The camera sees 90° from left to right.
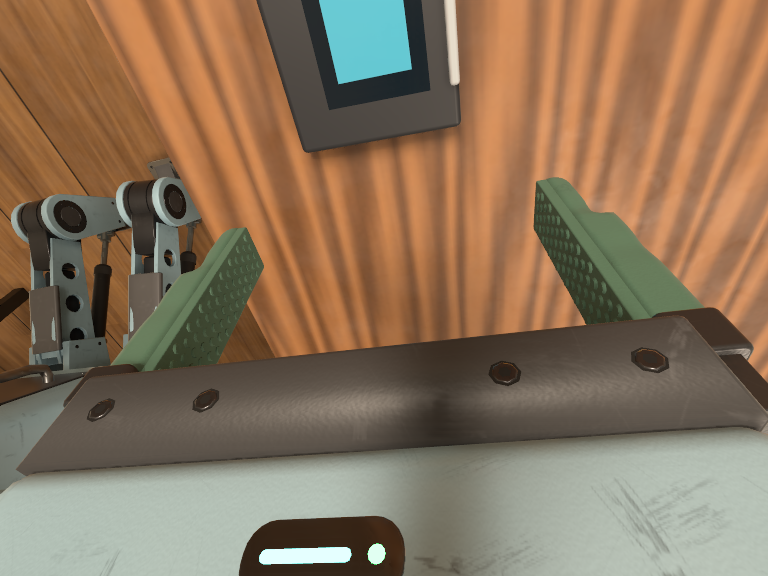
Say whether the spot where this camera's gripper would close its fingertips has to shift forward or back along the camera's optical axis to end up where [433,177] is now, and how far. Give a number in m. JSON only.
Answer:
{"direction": "forward", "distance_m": 0.224}

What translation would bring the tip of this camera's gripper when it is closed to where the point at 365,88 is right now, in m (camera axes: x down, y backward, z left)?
(-0.135, -0.153, 0.016)

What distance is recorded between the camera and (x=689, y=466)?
43 millimetres

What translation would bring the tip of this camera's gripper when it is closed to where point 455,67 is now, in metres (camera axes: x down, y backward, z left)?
(-0.143, -0.138, -0.053)

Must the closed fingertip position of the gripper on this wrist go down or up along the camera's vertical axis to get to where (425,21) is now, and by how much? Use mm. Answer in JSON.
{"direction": "up", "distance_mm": 169}

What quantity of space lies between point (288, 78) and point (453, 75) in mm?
129

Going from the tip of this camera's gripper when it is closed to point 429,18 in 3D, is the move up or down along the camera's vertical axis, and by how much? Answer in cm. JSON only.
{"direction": "up", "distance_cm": 17.0}

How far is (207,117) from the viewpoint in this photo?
1.143ft

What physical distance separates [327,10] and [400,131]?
99 millimetres

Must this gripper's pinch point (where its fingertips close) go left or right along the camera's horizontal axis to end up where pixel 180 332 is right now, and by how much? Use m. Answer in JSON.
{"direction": "left", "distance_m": 0.058}

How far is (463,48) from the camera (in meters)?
0.308

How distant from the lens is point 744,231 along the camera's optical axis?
0.398 meters

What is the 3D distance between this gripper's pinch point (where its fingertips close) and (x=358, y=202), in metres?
0.254

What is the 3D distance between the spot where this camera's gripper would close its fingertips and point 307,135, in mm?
218

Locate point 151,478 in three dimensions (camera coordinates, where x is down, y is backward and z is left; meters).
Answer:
(0.028, -0.056, 0.034)

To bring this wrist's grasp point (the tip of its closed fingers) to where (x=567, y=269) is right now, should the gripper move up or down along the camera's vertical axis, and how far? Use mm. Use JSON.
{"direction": "down", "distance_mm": 19}

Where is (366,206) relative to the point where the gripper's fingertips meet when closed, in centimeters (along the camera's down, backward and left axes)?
(-6.1, -24.6, 2.0)

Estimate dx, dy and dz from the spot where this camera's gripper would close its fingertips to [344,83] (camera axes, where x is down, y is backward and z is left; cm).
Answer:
(-13.8, -15.2, 3.3)

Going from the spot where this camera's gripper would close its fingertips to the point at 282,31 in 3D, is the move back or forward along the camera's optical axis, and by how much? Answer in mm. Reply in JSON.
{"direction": "forward", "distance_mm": 132}

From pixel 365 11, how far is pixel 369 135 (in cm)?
8.6
